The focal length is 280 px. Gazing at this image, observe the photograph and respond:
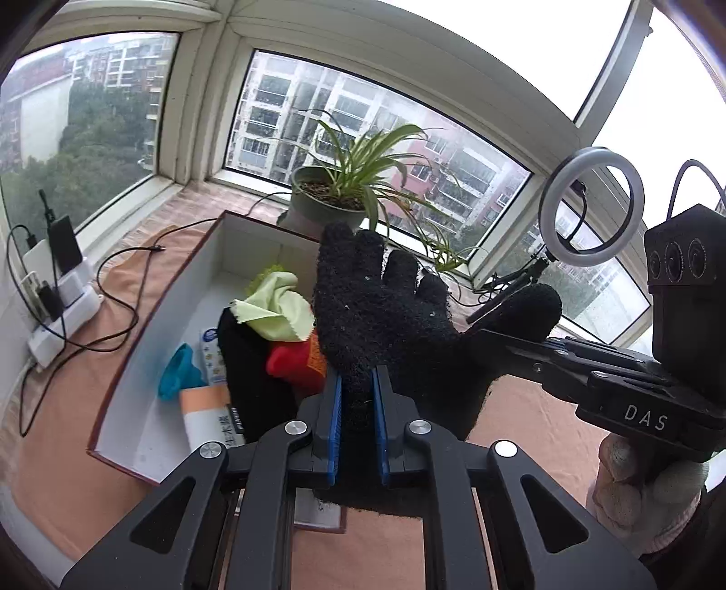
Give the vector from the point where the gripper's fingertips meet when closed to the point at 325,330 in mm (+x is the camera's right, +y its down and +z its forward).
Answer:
(-16, -21, 5)

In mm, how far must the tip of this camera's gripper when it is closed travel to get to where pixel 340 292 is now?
48

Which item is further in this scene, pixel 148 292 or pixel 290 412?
pixel 148 292

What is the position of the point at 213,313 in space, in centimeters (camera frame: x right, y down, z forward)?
(-18.8, 1.5, 32.8)

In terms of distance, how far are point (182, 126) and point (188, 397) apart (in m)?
0.500

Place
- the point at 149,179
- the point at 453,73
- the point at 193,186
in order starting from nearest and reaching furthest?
the point at 453,73, the point at 149,179, the point at 193,186

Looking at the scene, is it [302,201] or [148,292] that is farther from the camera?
[302,201]

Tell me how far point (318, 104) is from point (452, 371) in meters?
0.538

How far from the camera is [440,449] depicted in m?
0.066

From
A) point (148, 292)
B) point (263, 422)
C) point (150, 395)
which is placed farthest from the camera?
point (148, 292)

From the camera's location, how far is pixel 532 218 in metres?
0.502

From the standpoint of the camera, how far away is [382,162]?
398 millimetres

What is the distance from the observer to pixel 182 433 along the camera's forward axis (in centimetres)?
21.8

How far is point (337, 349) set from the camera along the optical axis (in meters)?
0.126

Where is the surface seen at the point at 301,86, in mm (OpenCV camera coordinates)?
(-110, -420, 418)

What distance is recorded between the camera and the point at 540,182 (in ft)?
1.536

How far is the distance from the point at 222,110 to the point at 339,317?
540mm

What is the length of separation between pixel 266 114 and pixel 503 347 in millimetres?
592

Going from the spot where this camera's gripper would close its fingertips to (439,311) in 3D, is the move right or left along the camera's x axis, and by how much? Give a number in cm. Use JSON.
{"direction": "right", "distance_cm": 5.0}

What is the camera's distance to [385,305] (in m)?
0.155

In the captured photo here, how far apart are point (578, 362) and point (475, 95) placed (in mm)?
482

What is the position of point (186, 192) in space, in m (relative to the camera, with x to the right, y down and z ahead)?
(-0.359, -0.228, 0.472)

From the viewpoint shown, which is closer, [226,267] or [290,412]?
[290,412]

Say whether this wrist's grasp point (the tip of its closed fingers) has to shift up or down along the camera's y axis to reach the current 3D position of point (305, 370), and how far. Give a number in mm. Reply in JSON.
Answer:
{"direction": "down", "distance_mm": 29}

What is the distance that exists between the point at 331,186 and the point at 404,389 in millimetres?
426

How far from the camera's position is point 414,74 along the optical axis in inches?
13.69

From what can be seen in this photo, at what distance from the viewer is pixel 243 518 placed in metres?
0.042
